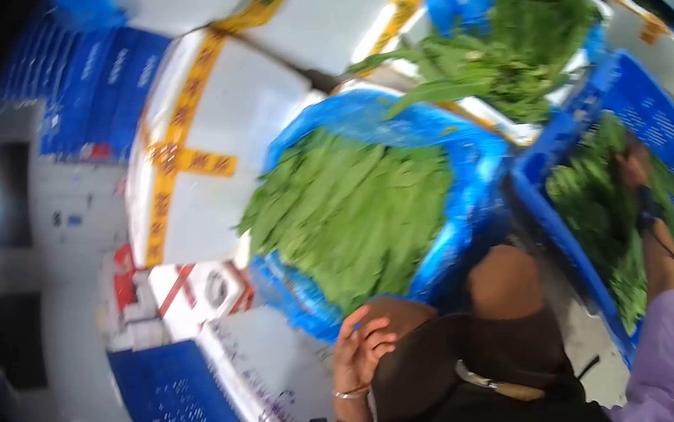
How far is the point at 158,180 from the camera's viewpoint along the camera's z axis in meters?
0.491

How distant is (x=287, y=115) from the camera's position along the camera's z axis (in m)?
0.674

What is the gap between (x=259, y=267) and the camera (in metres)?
0.784

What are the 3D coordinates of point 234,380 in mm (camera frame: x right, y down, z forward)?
(-271, 408, 513)

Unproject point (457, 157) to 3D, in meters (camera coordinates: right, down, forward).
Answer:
(0.235, -0.109, 0.467)

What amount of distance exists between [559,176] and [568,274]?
261 millimetres

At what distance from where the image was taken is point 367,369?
357 mm

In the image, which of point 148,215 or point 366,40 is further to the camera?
point 366,40

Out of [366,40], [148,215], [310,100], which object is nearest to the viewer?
[148,215]

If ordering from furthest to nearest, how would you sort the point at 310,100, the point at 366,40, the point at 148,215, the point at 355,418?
the point at 310,100 → the point at 366,40 → the point at 148,215 → the point at 355,418

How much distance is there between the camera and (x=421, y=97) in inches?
19.80

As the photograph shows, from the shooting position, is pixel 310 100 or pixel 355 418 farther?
pixel 310 100

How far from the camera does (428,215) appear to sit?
0.513m

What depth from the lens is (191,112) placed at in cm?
47.5

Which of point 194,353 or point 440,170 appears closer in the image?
point 440,170

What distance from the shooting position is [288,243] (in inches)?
25.88

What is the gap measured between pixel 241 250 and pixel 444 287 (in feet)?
2.039

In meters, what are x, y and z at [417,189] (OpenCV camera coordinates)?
(0.166, -0.046, 0.520)

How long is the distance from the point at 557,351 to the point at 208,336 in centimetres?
81.3

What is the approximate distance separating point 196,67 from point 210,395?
814mm

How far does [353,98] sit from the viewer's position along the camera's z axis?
581mm

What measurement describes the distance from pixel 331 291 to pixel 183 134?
1.752 ft

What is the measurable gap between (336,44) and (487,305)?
658 mm
